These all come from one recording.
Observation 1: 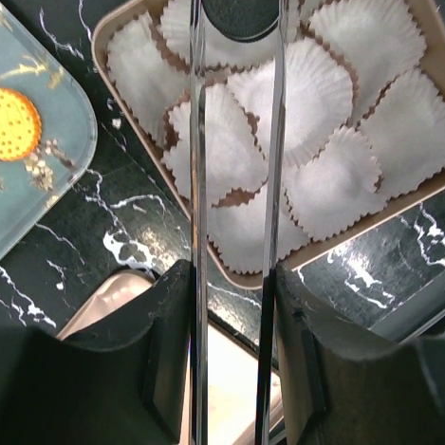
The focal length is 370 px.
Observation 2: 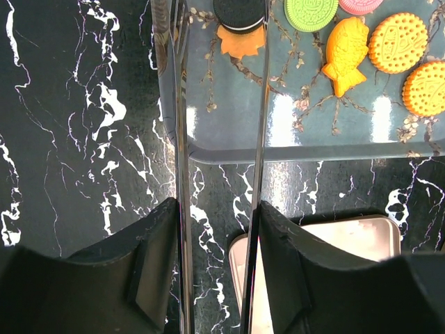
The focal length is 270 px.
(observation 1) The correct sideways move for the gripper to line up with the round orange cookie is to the left.
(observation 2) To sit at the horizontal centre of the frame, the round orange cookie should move left.
